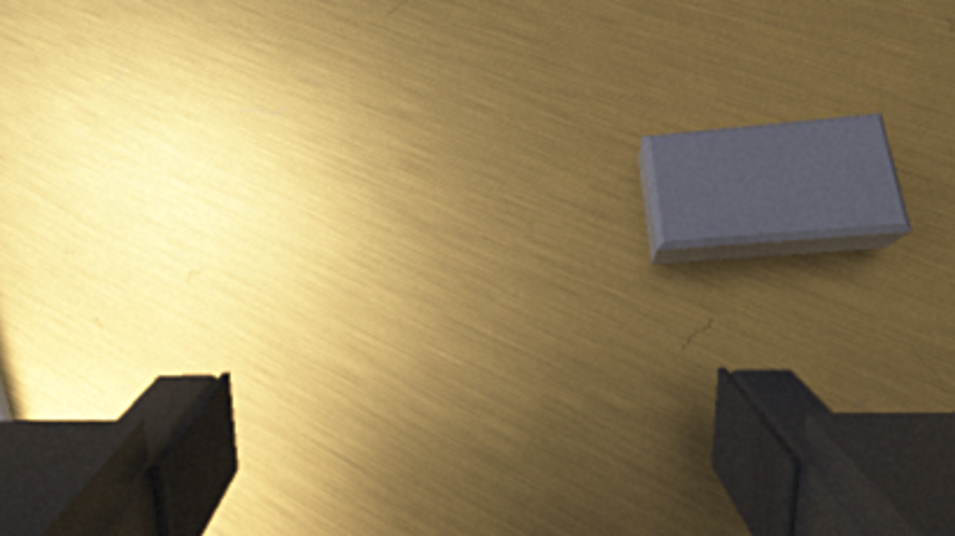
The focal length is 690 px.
[request] Shift needed to aim at the block, excluding any forward motion?
[reply] Right: 6.1 cm, up: 3.5 cm.
[request] To aim at the surface at (50, 45), where should the TCP go, across and up or down?
[reply] Left: 12.6 cm, up: 6.4 cm.
[request] What's the distance from my viewpoint to the block?
[reply] Around 14.2 cm.
[request] If the hand keeps moving straight where it points, how far until the fingertips are level with the surface at (50, 45)?
[reply] Around 10.1 cm.
